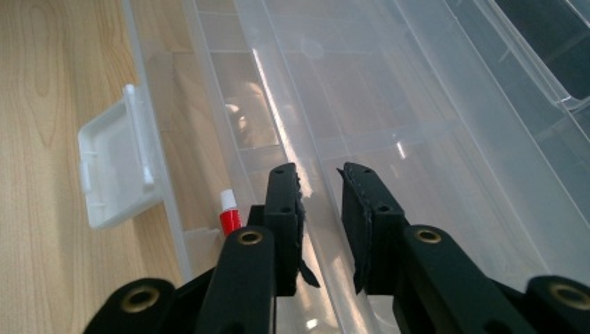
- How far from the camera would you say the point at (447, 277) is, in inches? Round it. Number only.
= 2
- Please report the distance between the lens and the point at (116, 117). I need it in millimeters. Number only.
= 180
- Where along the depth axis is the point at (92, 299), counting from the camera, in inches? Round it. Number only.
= 8
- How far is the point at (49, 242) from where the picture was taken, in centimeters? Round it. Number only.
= 20
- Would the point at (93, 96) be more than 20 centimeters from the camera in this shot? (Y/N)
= Y
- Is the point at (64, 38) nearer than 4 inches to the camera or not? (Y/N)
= N
